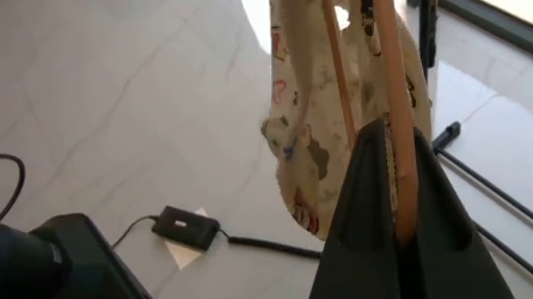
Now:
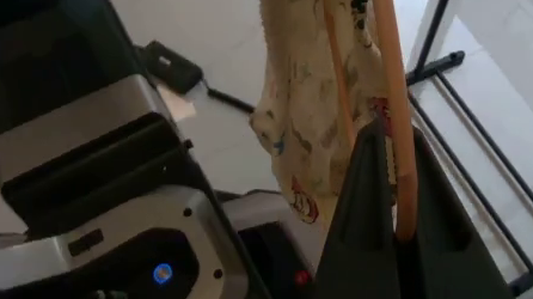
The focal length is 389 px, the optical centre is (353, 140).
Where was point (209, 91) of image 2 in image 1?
[230, 239]
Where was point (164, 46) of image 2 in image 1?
[177, 208]
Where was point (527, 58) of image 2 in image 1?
[520, 106]
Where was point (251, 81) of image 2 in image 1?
[266, 217]
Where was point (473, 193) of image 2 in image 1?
[518, 262]
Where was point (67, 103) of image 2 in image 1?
out of view
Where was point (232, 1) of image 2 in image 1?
[228, 145]
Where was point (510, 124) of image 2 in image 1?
[529, 179]
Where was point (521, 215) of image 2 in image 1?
out of view
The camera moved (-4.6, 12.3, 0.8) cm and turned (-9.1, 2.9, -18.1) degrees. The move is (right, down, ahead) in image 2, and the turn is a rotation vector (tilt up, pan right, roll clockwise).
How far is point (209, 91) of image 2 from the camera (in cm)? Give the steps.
Same point in image 1: (230, 239)
Lens distortion: small
With the camera's turn undone = (230, 239) rotated by (9.1, -2.9, 18.1) degrees = (196, 132)
Shift in y = 132 - 91 = 41 px
Pixels from centre = 132 - 140 = -8 px
Depth = (focal length * move down - pixels from centre * move ahead) / shift = (389 * 12.3 - (-8) * 0.8) / 41 = (4784.7 - (-6.4)) / 41 = 4791.1 / 41 = 116.9 cm
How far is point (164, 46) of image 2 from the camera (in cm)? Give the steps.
Same point in image 1: (177, 208)
Lens distortion: small
With the camera's turn undone = (177, 208) rotated by (9.1, -2.9, 18.1) degrees = (151, 85)
Shift in y = 85 - 46 = 39 px
Pixels from centre = 85 - 140 = -55 px
Depth = (focal length * move down - pixels from centre * move ahead) / shift = (389 * 12.3 - (-55) * 0.8) / 39 = (4784.7 - (-44)) / 39 = 4828.7 / 39 = 123.8 cm
